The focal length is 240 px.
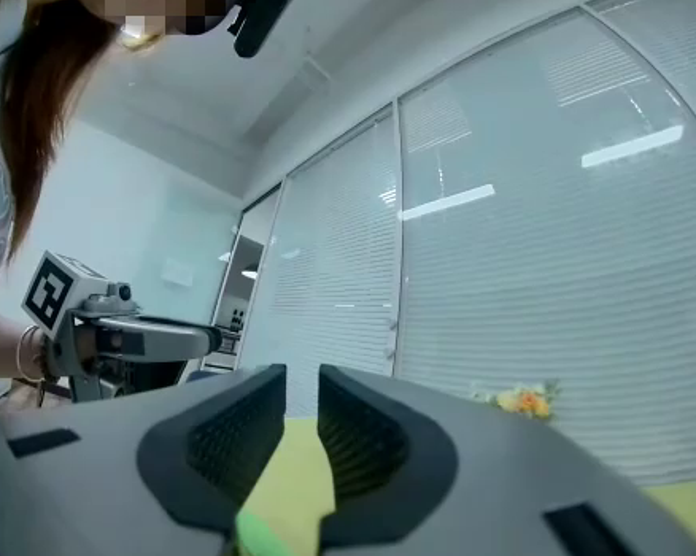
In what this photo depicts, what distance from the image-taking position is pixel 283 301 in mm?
1290

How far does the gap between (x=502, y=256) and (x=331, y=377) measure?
691 mm

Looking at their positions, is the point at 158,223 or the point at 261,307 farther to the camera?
the point at 158,223

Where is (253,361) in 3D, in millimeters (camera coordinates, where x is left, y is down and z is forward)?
(539, 506, 1317)

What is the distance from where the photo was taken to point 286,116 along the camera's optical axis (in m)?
2.27

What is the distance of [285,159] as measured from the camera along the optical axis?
1.91 meters

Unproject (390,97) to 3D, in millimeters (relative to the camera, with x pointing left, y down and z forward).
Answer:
(-280, -1004, 1151)

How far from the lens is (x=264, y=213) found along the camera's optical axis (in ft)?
7.17

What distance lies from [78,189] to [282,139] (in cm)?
205.9

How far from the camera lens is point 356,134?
130.0 cm

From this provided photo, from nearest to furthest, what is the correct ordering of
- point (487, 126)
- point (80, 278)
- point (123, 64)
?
1. point (80, 278)
2. point (487, 126)
3. point (123, 64)

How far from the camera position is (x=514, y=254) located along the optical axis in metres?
0.61

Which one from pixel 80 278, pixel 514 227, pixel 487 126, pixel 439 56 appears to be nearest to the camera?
pixel 80 278

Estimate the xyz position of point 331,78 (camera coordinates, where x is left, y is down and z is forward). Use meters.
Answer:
(0.081, -1.859, 1.805)

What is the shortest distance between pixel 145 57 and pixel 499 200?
3.26 meters

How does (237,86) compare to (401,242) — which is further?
(237,86)

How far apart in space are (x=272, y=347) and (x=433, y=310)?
2.840ft

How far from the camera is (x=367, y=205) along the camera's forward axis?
106.3 centimetres

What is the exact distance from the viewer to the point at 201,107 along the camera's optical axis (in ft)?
6.48

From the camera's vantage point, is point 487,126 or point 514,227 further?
point 487,126

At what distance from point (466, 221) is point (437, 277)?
0.644ft

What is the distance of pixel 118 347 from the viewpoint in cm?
13.4

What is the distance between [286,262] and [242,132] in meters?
2.13
